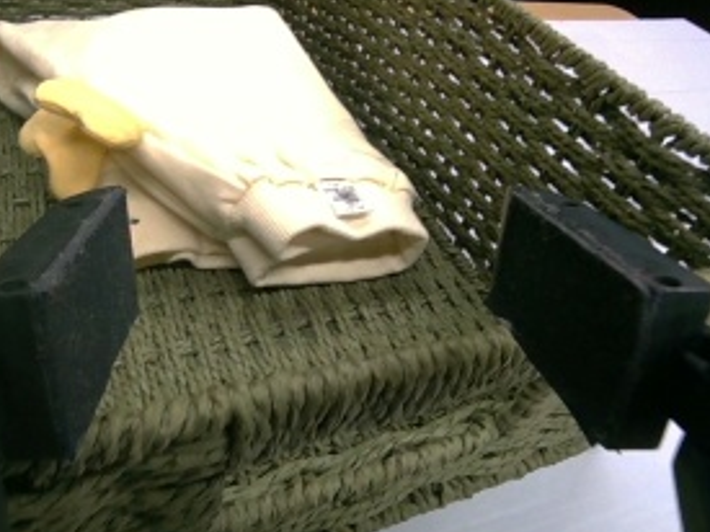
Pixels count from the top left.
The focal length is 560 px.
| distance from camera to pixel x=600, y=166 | 21.9cm |
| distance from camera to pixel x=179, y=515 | 10.4cm |
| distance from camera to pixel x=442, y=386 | 11.1cm |
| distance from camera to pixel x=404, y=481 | 15.4cm |
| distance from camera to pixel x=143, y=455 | 8.1cm |
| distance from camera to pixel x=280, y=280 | 23.9cm |
